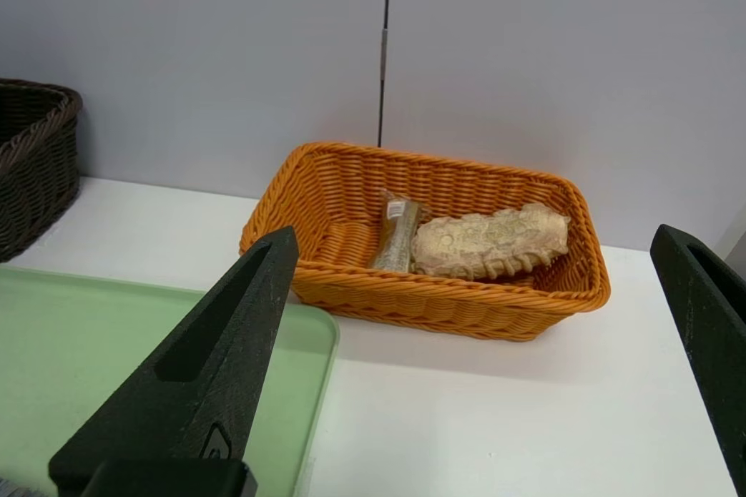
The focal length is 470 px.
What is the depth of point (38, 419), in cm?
32.2
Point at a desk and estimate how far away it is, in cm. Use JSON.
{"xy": [515, 428], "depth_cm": 36.5}
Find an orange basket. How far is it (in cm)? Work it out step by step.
Pixel: (430, 300)
Opposite edges: (250, 217), (606, 268)
Size in the image = √((606 − 250)² + (268 − 217)²) = 360 px
Real size ≈ 29.5 cm
Depth = focal length × real size ÷ size in the image = 470 × 29.5 ÷ 360 = 38.5 cm
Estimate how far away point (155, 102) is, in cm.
47.4
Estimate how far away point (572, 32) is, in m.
0.40
